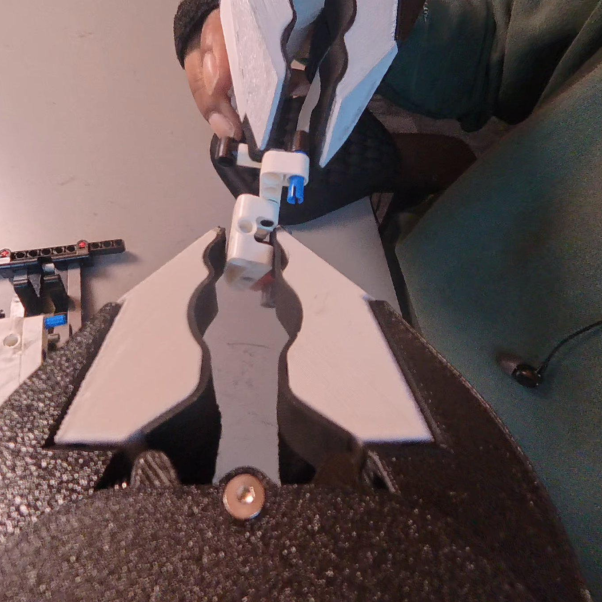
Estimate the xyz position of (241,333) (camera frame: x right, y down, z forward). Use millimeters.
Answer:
(-45, 23, 259)

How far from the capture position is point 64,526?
0.048m

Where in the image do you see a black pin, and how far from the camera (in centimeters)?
(225,152), 11.6 centimeters

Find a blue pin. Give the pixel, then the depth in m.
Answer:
(295, 189), 0.116 m

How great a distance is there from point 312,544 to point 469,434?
0.120 ft

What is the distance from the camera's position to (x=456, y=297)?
25.6 centimetres

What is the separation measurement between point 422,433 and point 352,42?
0.129 meters

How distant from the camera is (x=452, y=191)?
26.9cm

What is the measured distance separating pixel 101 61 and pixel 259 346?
0.332 metres

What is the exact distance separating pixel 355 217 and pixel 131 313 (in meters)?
0.273

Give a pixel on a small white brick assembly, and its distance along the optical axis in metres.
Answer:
[255,241], 0.120 metres

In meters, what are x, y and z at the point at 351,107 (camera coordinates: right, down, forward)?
(0.017, -0.068, 0.124)

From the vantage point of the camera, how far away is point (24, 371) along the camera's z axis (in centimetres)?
13.7

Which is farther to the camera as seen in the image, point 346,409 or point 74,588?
point 346,409

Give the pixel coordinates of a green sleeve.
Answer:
[498, 28]

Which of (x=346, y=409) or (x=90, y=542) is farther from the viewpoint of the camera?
(x=346, y=409)

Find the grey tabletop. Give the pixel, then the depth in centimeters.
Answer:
(13, 84), 28.2 centimeters

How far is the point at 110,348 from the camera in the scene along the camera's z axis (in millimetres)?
78

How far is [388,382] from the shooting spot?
0.079 m

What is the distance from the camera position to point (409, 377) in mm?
81

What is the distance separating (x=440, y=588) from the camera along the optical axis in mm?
50
